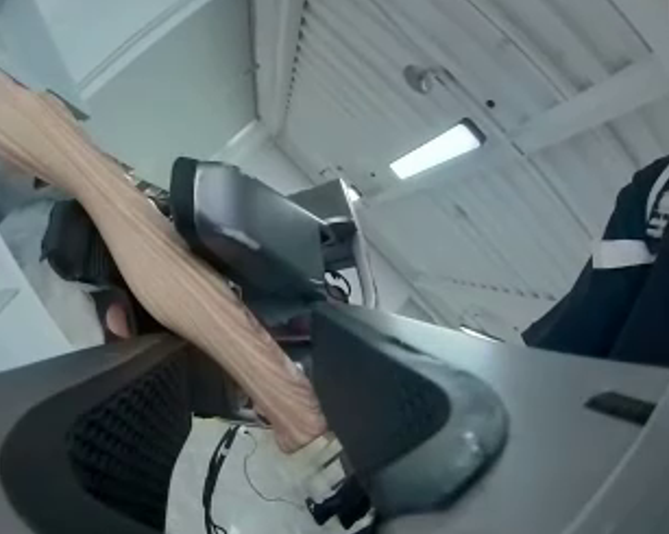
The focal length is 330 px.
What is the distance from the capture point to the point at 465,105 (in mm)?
2078

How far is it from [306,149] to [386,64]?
9.814 ft

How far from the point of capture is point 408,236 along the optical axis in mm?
4881

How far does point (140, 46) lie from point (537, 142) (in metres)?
2.27

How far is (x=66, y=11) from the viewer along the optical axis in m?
0.77

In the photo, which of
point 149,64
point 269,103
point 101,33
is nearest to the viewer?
point 101,33

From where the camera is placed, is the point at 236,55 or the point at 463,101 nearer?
the point at 463,101

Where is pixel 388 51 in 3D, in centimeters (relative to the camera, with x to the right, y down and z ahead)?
(47.2, -152.5, 208.2)

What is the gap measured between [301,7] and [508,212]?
2.49 m

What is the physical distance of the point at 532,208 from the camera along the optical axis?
2.50 meters

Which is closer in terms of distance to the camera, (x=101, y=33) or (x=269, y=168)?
(x=101, y=33)

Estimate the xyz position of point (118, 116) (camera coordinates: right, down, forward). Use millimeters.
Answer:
(-1627, -1063, 1948)

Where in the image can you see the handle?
(147, 247)

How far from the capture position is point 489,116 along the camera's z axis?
2.01 metres

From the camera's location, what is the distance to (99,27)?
0.98 metres

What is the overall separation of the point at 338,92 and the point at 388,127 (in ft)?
2.14

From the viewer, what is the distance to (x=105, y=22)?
3.230 ft

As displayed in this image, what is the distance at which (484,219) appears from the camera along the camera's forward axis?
10.287ft
